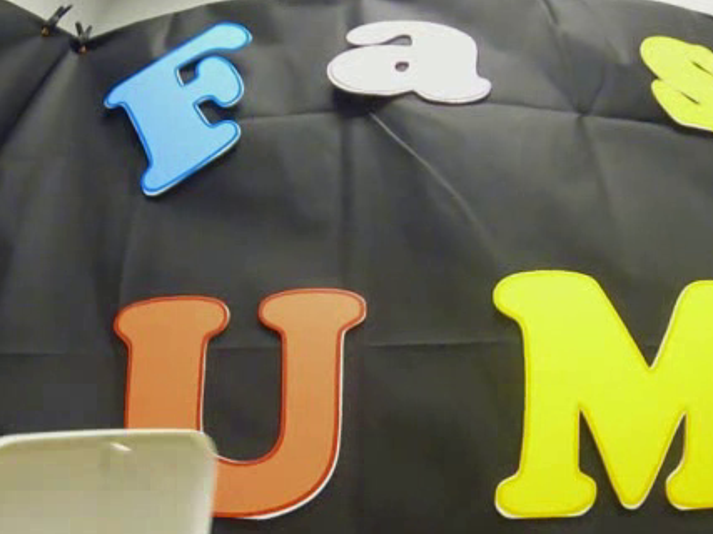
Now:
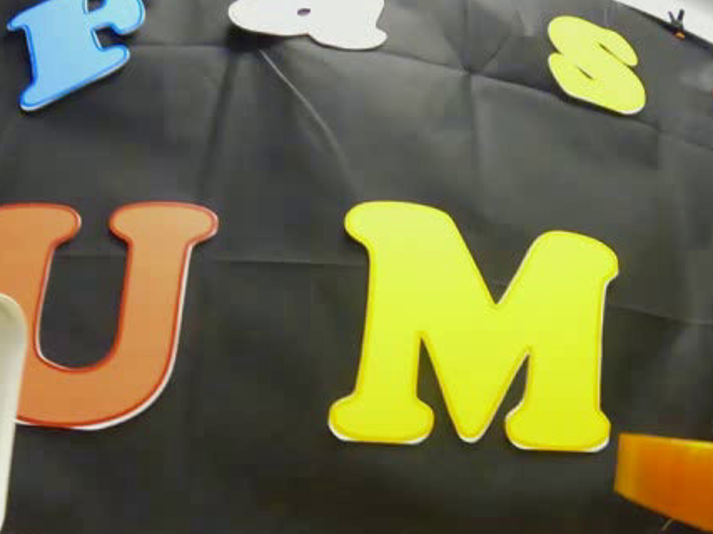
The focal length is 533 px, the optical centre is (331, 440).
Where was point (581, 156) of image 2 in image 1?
[707, 191]
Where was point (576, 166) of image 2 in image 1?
[704, 203]
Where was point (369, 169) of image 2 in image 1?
[507, 235]
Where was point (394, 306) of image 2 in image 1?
[551, 380]
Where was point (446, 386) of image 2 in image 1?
[607, 455]
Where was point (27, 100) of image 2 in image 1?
[149, 185]
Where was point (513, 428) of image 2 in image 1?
[674, 490]
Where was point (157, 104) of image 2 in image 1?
[282, 182]
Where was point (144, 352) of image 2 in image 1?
[309, 443]
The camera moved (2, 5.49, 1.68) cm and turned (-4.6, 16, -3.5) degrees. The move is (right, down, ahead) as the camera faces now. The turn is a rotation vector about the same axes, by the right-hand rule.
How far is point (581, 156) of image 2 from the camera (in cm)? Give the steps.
Same point in image 1: (707, 191)
Lens distortion: too large to triangulate
Depth by eye ≈ 59.6 cm
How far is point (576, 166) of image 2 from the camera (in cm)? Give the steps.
Same point in image 1: (704, 203)
Lens distortion: too large to triangulate
Depth by eye ≈ 59.5 cm
